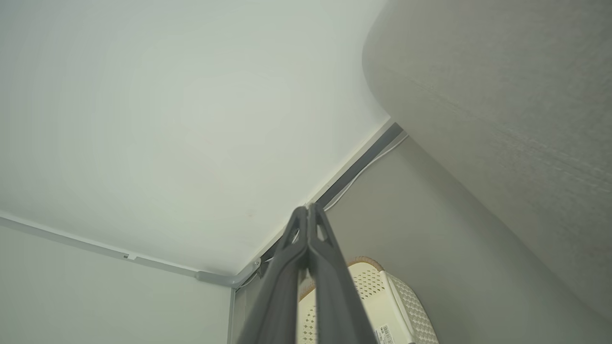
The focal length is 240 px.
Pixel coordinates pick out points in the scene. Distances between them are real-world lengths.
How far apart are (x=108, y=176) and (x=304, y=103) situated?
60.5cm

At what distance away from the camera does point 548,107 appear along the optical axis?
144 millimetres

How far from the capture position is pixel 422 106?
267 millimetres

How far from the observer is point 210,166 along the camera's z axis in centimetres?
71.2

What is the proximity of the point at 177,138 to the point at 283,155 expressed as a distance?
11.78 inches

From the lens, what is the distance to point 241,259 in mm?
1030

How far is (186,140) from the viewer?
650mm

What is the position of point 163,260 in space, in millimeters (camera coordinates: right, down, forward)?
(-566, 278, 932)

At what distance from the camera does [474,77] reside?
0.198 metres

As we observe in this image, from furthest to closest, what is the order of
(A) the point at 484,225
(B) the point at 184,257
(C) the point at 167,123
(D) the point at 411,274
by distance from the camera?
1. (B) the point at 184,257
2. (C) the point at 167,123
3. (D) the point at 411,274
4. (A) the point at 484,225

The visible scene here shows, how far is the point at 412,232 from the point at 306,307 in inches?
12.18

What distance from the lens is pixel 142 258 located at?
879 mm

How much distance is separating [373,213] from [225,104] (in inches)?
19.88

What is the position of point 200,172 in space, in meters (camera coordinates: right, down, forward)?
(-0.322, -0.055, 0.719)

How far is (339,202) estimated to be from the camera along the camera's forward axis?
0.829m

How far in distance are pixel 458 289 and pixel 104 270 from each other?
1027 millimetres

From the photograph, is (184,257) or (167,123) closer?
(167,123)

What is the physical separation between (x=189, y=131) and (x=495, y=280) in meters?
0.759

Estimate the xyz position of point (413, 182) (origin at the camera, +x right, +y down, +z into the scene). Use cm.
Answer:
(28.8, -2.2, 62.3)

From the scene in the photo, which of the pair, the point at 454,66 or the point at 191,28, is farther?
the point at 191,28

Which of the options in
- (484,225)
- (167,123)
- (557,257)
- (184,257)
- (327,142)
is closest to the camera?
(557,257)

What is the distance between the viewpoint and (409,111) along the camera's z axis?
1.006 feet

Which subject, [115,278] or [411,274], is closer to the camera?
[411,274]
